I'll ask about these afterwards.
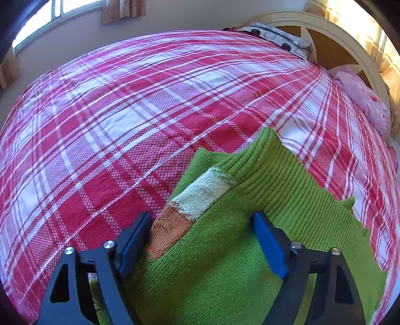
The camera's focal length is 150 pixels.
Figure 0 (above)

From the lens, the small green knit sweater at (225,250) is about 87 millimetres away.
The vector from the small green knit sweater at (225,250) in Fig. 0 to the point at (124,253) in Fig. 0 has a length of 60 millimetres.
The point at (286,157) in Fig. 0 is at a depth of 136 millimetres.
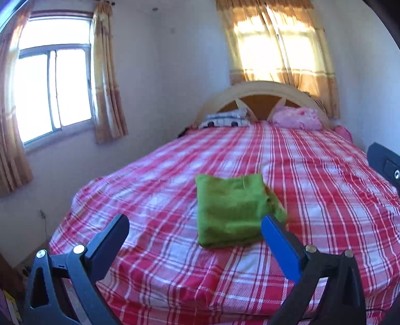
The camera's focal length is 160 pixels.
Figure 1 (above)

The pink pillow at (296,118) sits 1366 millimetres from the camera.
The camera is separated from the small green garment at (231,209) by 351 millimetres.
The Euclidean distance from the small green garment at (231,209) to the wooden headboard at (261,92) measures 1861 millimetres.
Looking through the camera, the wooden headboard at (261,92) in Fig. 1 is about 1757 millimetres away.
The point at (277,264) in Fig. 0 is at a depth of 61 millimetres.
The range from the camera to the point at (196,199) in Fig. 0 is 99 millimetres.
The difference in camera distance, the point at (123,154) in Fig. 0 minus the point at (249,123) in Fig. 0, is -42 millimetres.
